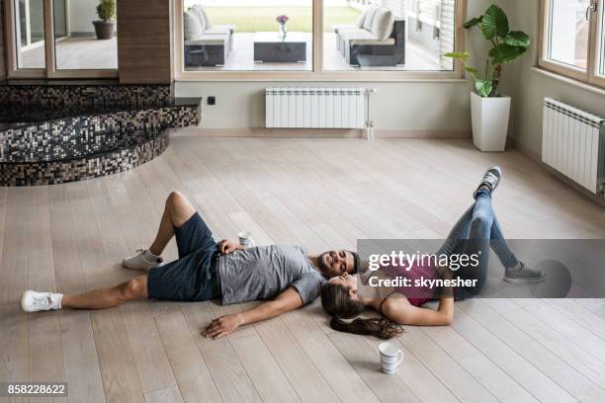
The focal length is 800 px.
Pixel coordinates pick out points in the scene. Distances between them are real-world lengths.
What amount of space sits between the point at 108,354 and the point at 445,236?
2.37 metres

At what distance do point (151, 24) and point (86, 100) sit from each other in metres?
0.96

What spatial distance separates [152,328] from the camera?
3695 mm

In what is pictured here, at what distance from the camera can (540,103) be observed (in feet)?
23.0

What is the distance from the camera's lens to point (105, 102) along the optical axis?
7.64 m

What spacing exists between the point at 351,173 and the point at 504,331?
3.13 meters

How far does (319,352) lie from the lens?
347cm

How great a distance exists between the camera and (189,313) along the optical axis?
3.85m

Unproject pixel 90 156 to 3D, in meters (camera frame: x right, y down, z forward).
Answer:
(-1.69, -0.36, 6.35)

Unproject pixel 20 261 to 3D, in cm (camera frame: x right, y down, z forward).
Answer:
(-161, 34, 454)

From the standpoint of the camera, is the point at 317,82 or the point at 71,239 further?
the point at 317,82

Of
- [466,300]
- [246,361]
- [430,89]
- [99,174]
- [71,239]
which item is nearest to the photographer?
[246,361]

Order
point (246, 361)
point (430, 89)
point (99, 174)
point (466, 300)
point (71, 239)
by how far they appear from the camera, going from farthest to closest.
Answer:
1. point (430, 89)
2. point (99, 174)
3. point (71, 239)
4. point (466, 300)
5. point (246, 361)

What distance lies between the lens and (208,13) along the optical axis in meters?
7.96

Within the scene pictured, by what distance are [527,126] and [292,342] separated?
449 centimetres

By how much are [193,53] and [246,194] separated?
8.49ft

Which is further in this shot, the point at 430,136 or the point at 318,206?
the point at 430,136

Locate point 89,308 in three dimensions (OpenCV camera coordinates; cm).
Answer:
(-103, 52, 386)

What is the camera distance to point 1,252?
4676 mm

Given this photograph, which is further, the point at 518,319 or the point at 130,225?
the point at 130,225

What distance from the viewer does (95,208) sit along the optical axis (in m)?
5.57

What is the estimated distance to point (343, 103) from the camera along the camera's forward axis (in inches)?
312

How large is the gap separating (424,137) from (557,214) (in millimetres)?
2745
